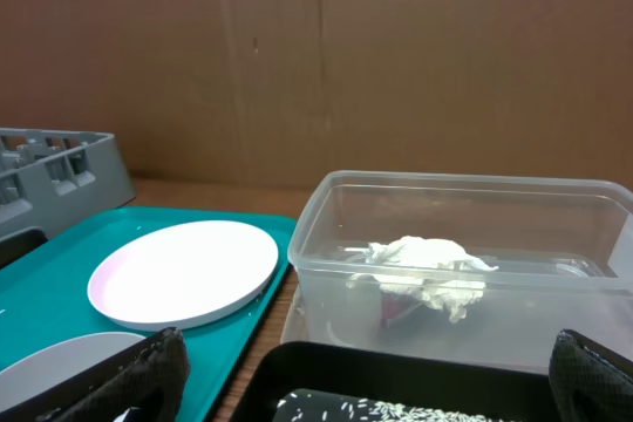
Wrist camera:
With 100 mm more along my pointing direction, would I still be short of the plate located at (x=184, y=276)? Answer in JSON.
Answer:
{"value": true}
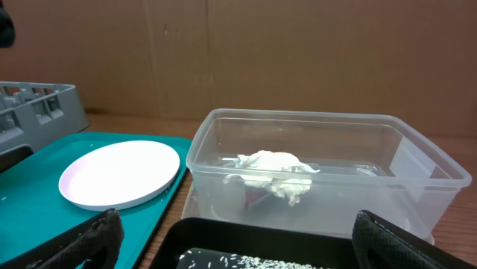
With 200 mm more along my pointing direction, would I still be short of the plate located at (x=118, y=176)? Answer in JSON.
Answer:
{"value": true}
